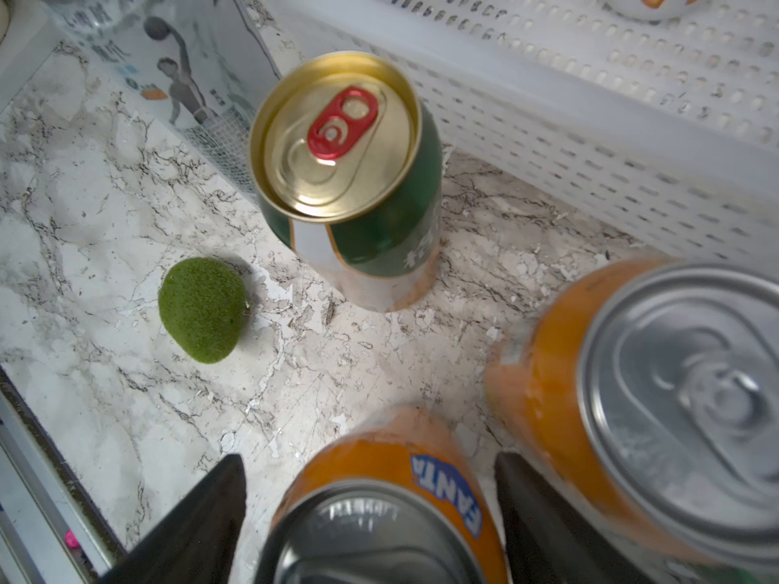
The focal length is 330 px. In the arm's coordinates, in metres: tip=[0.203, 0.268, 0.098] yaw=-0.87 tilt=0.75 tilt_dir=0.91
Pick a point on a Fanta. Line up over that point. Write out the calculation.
Fanta: pixel (398, 485)
Spot straight below the gripper: (364, 476)
Error right in the image ≈ 0.012 m
Error up in the image ≈ 0.004 m
Image right, in the arm's axes = (cos(yaw), sin(yaw)) = (cos(-0.87), sin(-0.87)) = (0.645, -0.764)
Image up, in the arm's axes = (-sin(yaw), cos(yaw)) = (0.764, 0.645)
Move = error right × image right + error up × image up = 0.012 × (0.645, -0.764) + 0.004 × (0.764, 0.645) = (0.011, -0.007) m
Target = tip + move = (0.203, 0.268) + (0.011, -0.007) = (0.214, 0.261) m
Distance to move = √(0.011² + (-0.007)²) = 0.013 m
Lined up before the move (within 0.02 m)? 0.013 < 0.02, so yes
